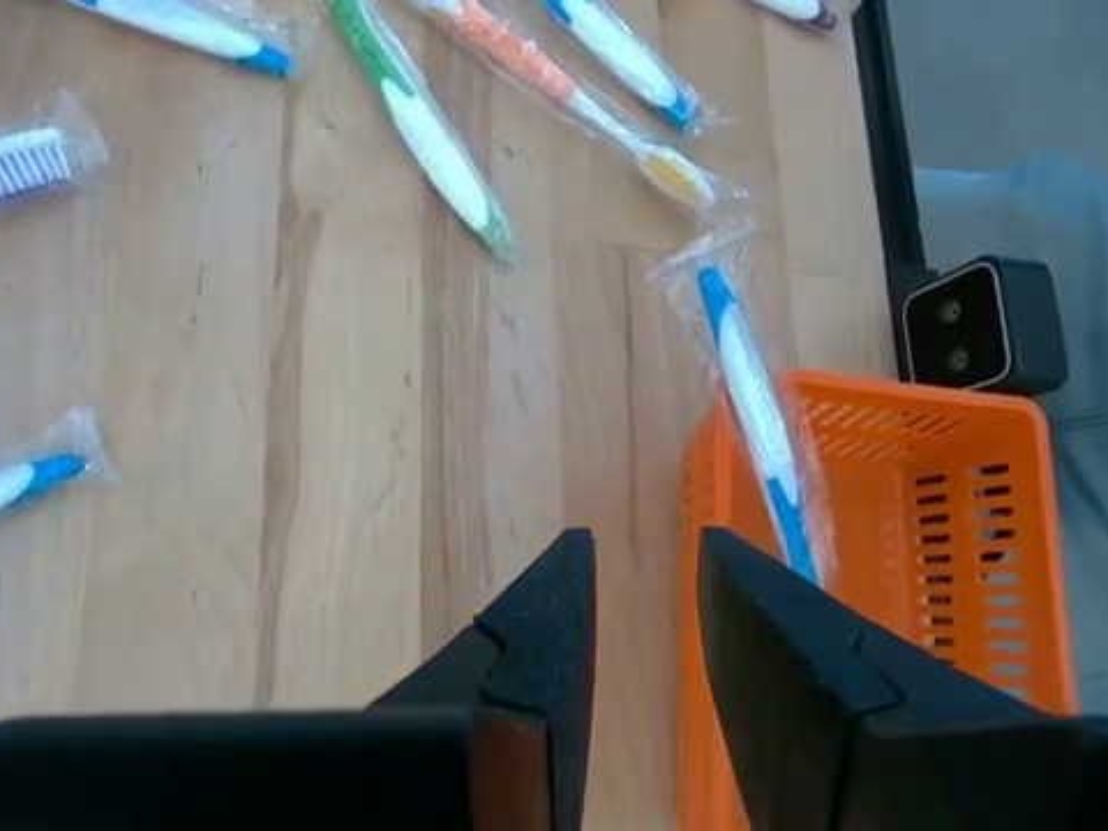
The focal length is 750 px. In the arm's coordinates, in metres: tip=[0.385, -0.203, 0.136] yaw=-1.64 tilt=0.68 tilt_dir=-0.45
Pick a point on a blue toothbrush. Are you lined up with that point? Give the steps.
Blue toothbrush: at (753, 430)
Going straight down, the gripper lands at: (483, 595)
Gap right in the picture: about 0.060 m
Gap up in the picture: about 0.041 m
Picture right, in the arm's axes = (cos(yaw), sin(yaw)) = (cos(-1.64), sin(-1.64)) = (-0.069, -0.998)
Picture up, in the arm's axes = (-sin(yaw), cos(yaw)) = (0.998, -0.069)
Move = gap right * picture right + gap up * picture up = 0.060 * (-0.069, -0.998) + 0.041 * (0.998, -0.069) = (0.037, -0.063) m
Goal = tip + move = (0.385, -0.203) + (0.037, -0.063) = (0.422, -0.266) m
Length of the move = sqrt(0.037^2 + (-0.063)^2) = 0.073 m
Lined up (within 0.02 m)? 0.073 >= 0.02, so no
